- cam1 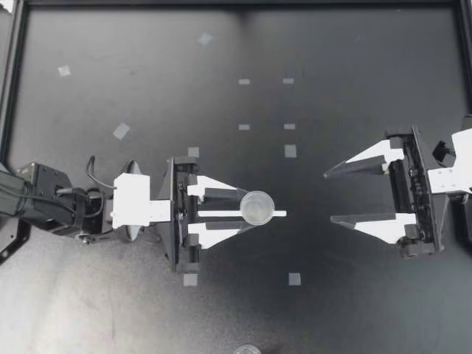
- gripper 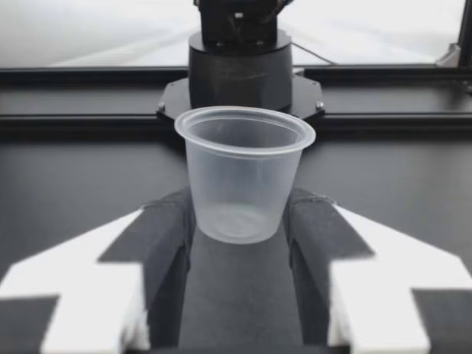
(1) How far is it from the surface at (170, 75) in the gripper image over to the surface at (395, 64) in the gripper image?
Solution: roughly 32.9 cm
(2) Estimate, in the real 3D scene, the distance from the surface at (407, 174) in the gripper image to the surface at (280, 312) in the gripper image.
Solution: That's roughly 21.5 cm.
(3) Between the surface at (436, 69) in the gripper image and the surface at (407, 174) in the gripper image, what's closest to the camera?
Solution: That's the surface at (407, 174) in the gripper image.
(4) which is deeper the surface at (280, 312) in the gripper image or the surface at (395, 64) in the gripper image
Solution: The surface at (395, 64) in the gripper image is further away.
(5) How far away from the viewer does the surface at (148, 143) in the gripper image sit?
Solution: That's 55.1 cm.
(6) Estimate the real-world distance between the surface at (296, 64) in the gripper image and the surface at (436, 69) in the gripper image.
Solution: I'd say 19.9 cm.
